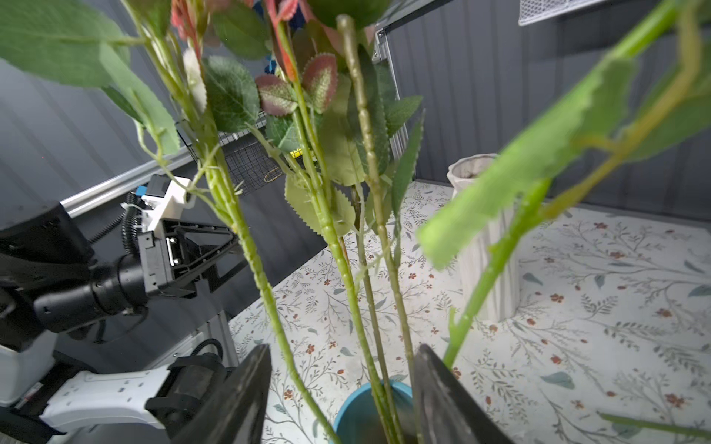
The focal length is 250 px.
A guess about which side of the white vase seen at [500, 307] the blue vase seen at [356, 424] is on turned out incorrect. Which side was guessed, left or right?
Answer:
right
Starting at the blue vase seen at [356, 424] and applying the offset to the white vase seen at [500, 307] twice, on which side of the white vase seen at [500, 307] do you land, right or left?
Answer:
right
